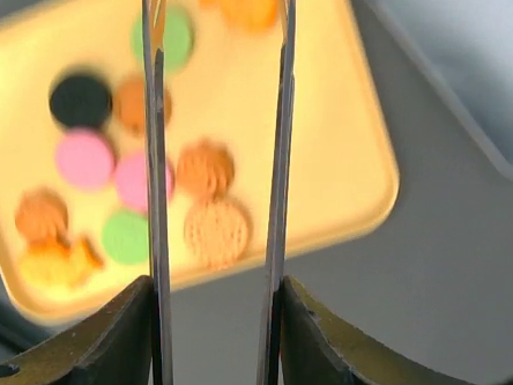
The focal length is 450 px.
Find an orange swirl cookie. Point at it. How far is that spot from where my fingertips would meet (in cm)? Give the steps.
Where the fingertips would meet: at (216, 284), depth ≈ 14.9 cm
Orange swirl cookie: at (216, 224), depth ≈ 32.5 cm
Ahead = object depth - fingertip depth = 32.5 - 14.9 = 17.6 cm
Right of the fingertips ≈ -0.4 cm
Down from the fingertips ≈ -1.8 cm
Distance = sqrt(ahead^2 + right^2 + down^2) = sqrt(17.6^2 + (-0.4)^2 + (-1.8)^2) = 17.7 cm
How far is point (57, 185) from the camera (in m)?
0.349
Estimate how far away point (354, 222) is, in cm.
32.0
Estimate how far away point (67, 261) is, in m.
0.343
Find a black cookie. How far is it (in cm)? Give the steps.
Position in the image: (80, 102)
Edges: (79, 127), (81, 72)
Apparent span = sqrt((81 - 79)^2 + (127 - 72)^2) = 55 px
Actual span ≈ 3.9 cm
Depth = focal length * actual span / apparent span = 450 * 3.9 / 55 = 31.9 cm
